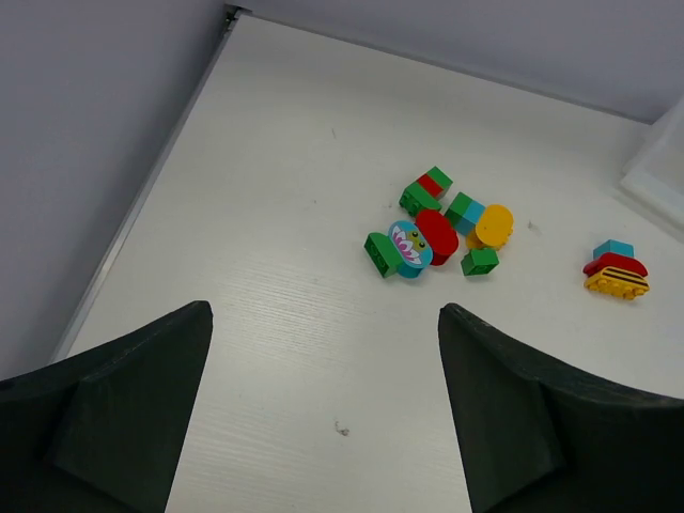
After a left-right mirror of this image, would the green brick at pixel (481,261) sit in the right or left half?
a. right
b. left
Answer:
b
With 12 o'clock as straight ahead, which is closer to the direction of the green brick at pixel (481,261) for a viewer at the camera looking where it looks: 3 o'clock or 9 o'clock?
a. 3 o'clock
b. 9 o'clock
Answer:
a
